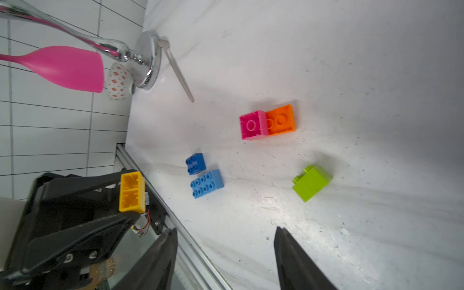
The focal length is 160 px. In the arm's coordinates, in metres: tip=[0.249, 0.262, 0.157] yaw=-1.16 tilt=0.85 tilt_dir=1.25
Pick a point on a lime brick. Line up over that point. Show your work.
Lime brick: at (311, 182)
Spot straight below the gripper: (299, 195)
Offset right in the picture: about 0.021 m
Offset up in the picture: about 0.020 m
Picture right, in the arm's axes = (cos(yaw), sin(yaw)) = (cos(-1.16), sin(-1.16)) = (0.399, -0.917)
Picture up, in the arm's axes = (-sin(yaw), cos(yaw)) = (0.917, 0.399)
Move = offset right * picture right + offset up * picture up = 0.021 * (0.399, -0.917) + 0.020 * (0.917, 0.399) = (0.027, -0.011) m
New position = tip + move = (0.249, 0.262) + (0.027, -0.011) = (0.276, 0.251) m
Length of the move = sqrt(0.027^2 + (-0.011)^2) = 0.029 m
Lined up already (within 0.02 m)? 0.029 >= 0.02, so no
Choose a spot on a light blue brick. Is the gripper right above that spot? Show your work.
Light blue brick: at (206, 186)
Spot straight below the gripper: (299, 195)
Offset right in the picture: about -0.147 m
Offset up in the picture: about -0.006 m (as if seen from straight overhead; perspective puts the point's pixel above the landing spot)
Picture right, in the arm's axes = (cos(yaw), sin(yaw)) = (cos(-1.16), sin(-1.16)) = (0.399, -0.917)
Picture up, in the arm's axes = (-sin(yaw), cos(yaw)) = (0.917, 0.399)
Move = offset right * picture right + offset up * picture up = -0.147 * (0.399, -0.917) + (-0.006) * (0.917, 0.399) = (-0.064, 0.132) m
New position = tip + move = (0.249, 0.262) + (-0.064, 0.132) = (0.185, 0.394) m
Length of the move = sqrt((-0.064)^2 + 0.132^2) = 0.147 m
Lined up (within 0.02 m)? 0.147 >= 0.02, so no
